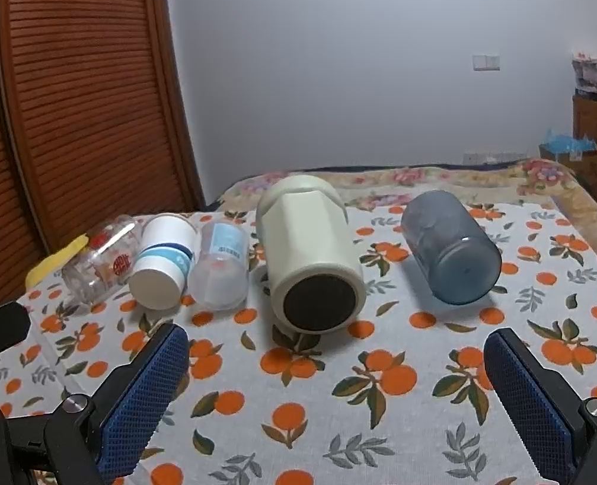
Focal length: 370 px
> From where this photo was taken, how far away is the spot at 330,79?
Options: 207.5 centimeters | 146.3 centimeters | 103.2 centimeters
207.5 centimeters
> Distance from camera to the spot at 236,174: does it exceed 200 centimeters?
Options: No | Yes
Yes
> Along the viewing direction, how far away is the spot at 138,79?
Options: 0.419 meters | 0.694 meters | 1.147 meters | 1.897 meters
1.147 meters
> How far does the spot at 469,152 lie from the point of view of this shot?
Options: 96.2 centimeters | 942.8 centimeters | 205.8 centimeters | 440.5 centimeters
205.8 centimeters
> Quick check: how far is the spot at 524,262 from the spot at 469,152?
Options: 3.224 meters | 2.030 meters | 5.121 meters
2.030 meters
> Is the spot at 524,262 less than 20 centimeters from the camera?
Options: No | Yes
No
